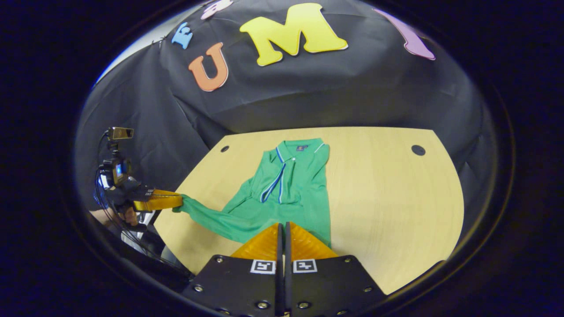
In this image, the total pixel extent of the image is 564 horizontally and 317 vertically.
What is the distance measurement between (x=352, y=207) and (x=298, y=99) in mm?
463

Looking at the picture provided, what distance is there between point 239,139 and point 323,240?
0.66 metres

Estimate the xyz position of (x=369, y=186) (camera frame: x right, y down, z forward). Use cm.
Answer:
(21.3, 6.7, 29.7)

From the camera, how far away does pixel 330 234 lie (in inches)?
9.54

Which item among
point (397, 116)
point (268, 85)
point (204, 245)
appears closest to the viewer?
point (204, 245)

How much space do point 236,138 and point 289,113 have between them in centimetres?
34.6

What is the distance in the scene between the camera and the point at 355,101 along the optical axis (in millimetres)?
415

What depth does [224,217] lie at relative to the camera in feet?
0.67

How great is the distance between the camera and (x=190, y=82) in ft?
1.88

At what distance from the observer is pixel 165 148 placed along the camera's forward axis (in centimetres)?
71.9

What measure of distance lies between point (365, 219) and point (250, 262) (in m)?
0.27

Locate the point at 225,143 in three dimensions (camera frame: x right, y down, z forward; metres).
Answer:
(-0.319, -0.120, 0.745)

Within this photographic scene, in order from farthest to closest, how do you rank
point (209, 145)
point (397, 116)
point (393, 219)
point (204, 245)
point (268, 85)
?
point (209, 145) → point (268, 85) → point (397, 116) → point (204, 245) → point (393, 219)

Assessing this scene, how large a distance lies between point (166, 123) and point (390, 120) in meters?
1.16

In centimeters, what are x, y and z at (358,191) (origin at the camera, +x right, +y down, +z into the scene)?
(18.1, 8.1, 29.8)

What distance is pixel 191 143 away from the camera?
2.649ft

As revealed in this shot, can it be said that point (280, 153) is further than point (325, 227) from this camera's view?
Yes

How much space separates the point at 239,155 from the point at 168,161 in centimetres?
68.2

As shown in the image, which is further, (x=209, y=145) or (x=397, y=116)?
(x=209, y=145)

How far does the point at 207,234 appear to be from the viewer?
12.31 inches

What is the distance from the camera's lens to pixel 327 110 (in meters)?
0.50

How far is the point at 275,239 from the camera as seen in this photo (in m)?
0.10

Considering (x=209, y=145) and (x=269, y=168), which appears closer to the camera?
(x=269, y=168)
